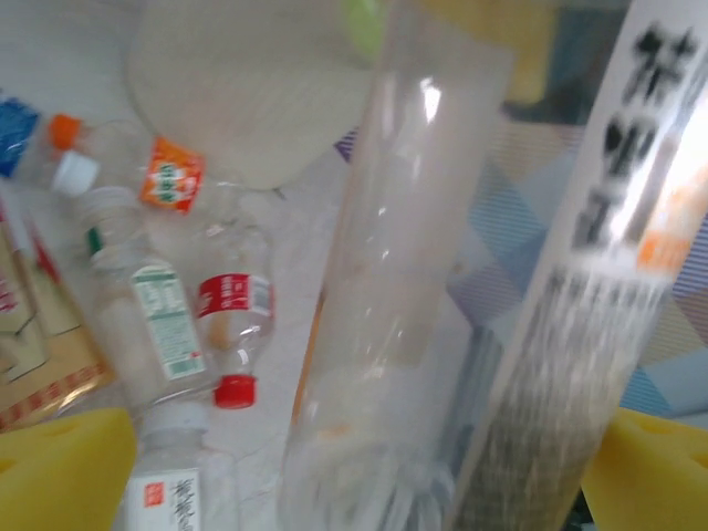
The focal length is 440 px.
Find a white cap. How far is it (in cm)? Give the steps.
Location: (77, 172)
Opposite edges: (67, 195), (84, 156)
Apparent size = sqrt((84 - 67)^2 + (195 - 156)^2) = 43 px
True size ≈ 3.0 cm
Depth = focal length * true size / apparent size = 440 * 3.0 / 43 = 30.7 cm
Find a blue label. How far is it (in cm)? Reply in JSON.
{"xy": [18, 116], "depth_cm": 26.6}
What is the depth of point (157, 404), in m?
0.259
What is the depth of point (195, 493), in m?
0.247
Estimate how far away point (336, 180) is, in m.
0.618
